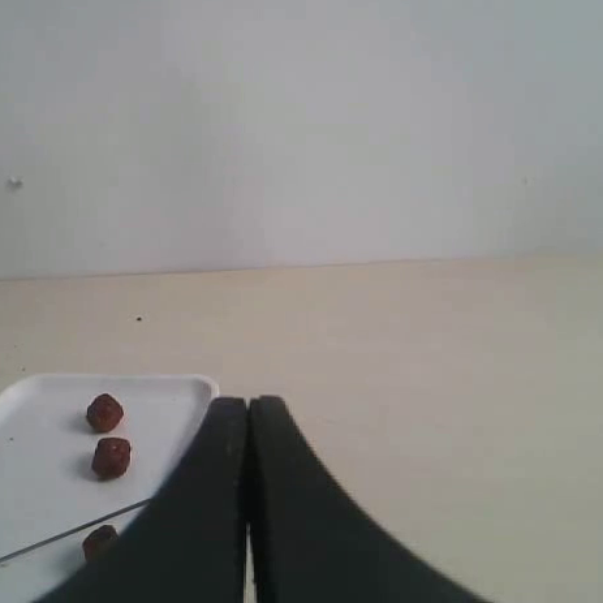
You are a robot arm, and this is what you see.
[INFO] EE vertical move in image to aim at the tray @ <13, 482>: down
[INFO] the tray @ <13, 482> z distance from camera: 43 centimeters
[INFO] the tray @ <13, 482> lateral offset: 15 centimeters to the left
